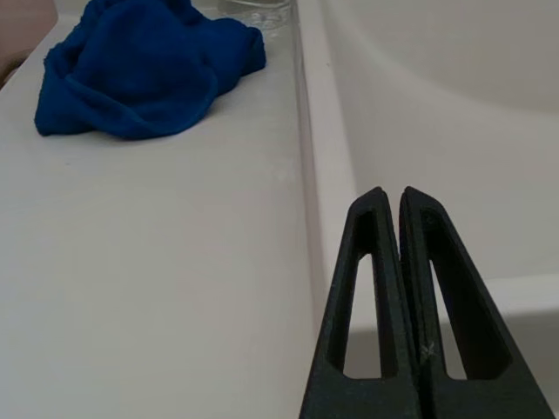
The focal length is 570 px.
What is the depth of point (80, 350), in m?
0.23
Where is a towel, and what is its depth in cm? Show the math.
Location: (142, 61)
Opposite edges: (80, 20), (196, 123)
Size in pixels = sqrt((196 - 80)**2 + (123 - 20)**2) = 155 px
Real size ~ 9.3 cm
Depth = focal length * real size / size in pixels = 570 * 9.3 / 155 = 34.2 cm
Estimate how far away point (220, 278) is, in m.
0.26
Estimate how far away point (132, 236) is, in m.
0.28
